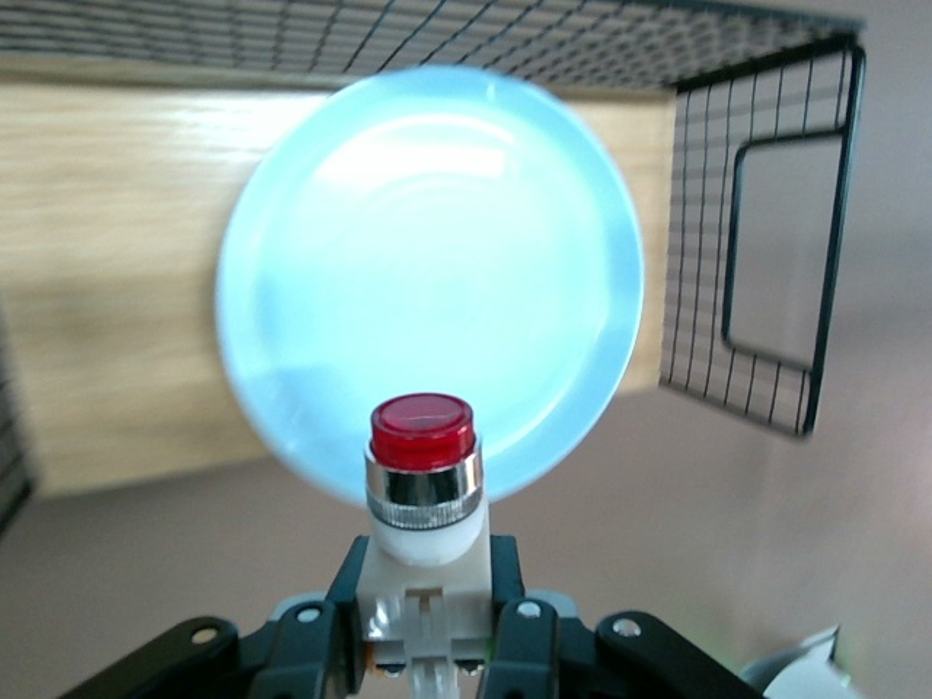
The red button @ column 423, row 430 or the plate @ column 434, row 236: which one is farther away from the camera? Answer in a sentence.
Comparing the red button @ column 423, row 430 with the plate @ column 434, row 236, the object at greater depth is the plate.
Edge to edge, how wide is the red button @ column 423, row 430? Roughly is fine. Answer in a sentence.
A grasp on the red button @ column 423, row 430 requires a jaw opening of about 21 millimeters.
If you measured straight from the red button @ column 423, row 430 to the plate @ column 434, row 236 with a ruler, what would you get? Roughly is fine. Answer in a sentence.
A straight line from the red button @ column 423, row 430 to the plate @ column 434, row 236 would be 148 millimeters long.
